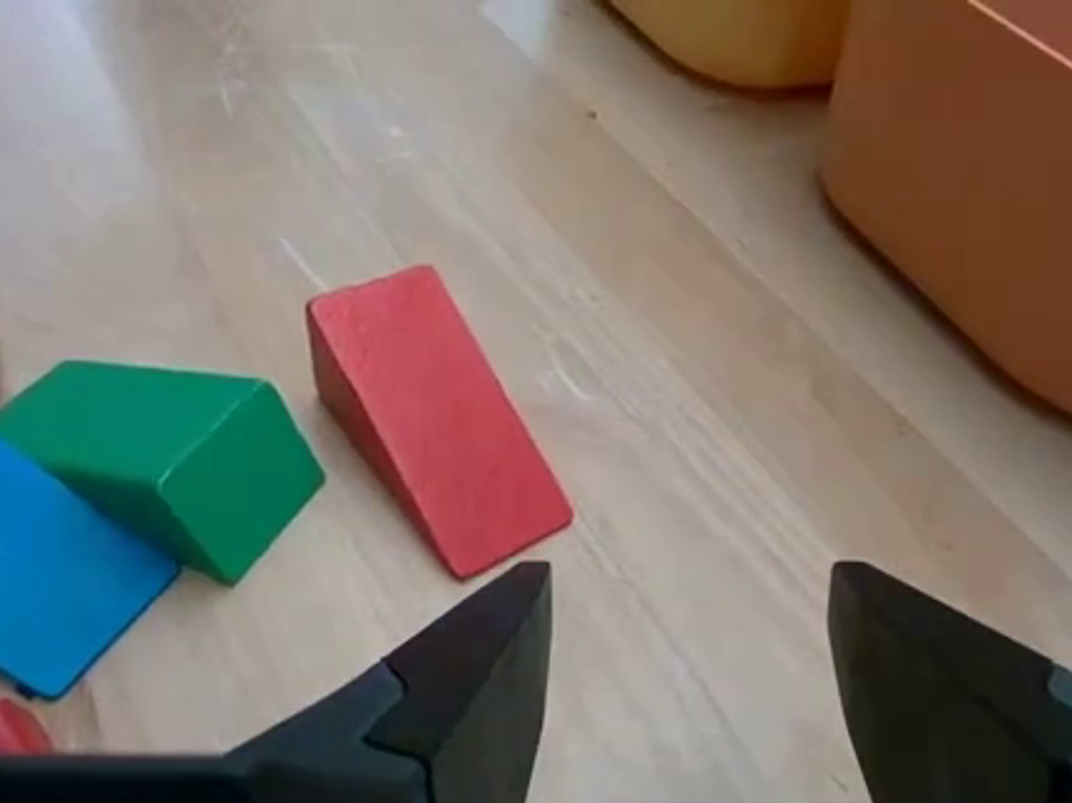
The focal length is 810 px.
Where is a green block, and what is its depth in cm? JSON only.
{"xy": [175, 446], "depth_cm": 13.9}
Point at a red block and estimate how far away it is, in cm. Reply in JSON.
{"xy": [406, 384], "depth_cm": 16.4}
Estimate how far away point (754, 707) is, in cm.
15.0
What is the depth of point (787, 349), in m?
0.220
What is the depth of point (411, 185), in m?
0.240
